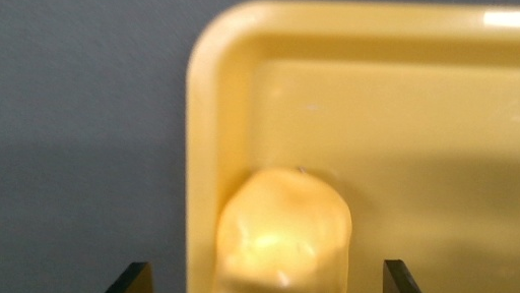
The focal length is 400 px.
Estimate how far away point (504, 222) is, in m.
0.208
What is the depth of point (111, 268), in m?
0.226
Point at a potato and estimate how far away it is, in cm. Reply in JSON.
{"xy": [280, 281], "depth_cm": 16.2}
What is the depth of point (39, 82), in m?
0.216
